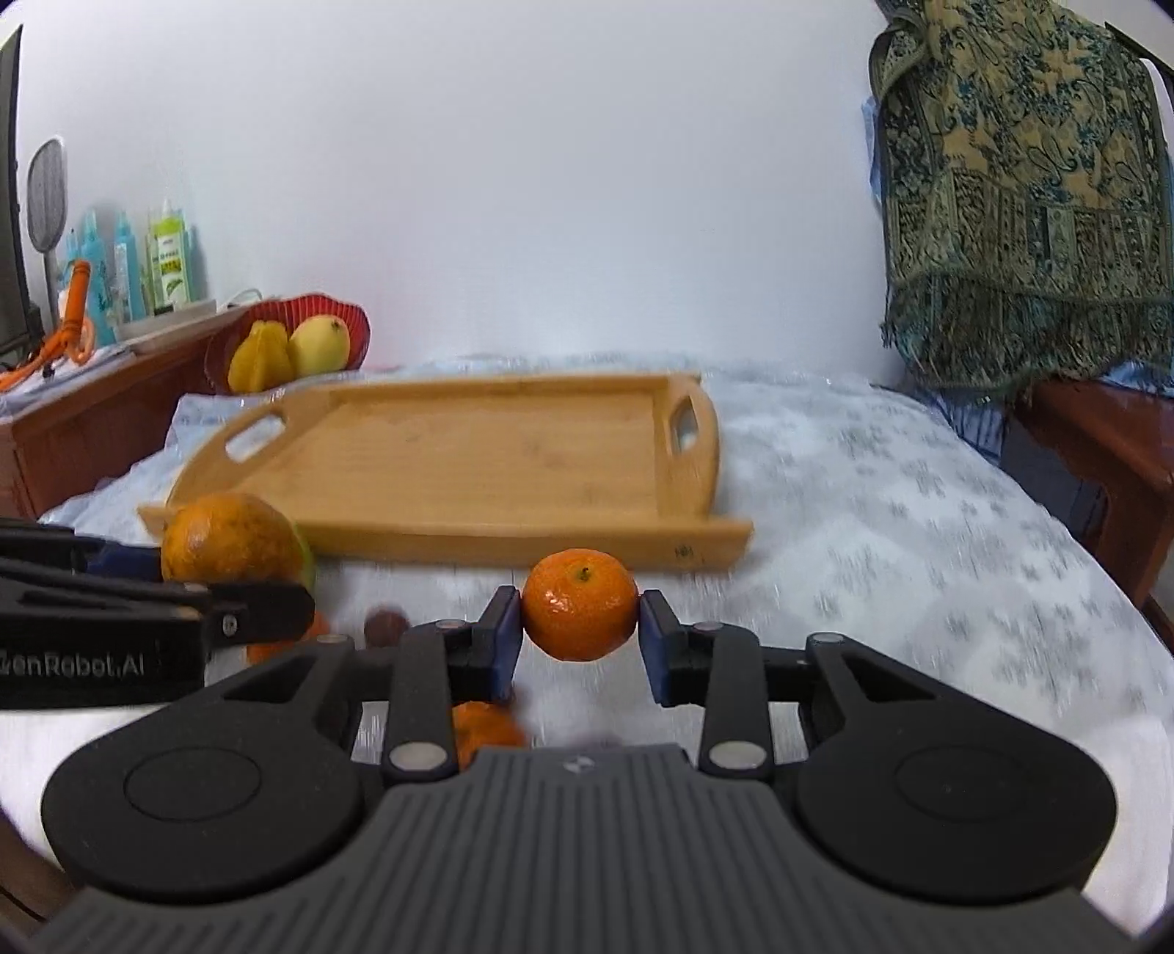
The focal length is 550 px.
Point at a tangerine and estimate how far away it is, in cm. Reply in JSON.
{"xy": [580, 597], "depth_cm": 13.8}
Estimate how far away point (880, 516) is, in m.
0.29
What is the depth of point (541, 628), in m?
0.14
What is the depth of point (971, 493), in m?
0.32
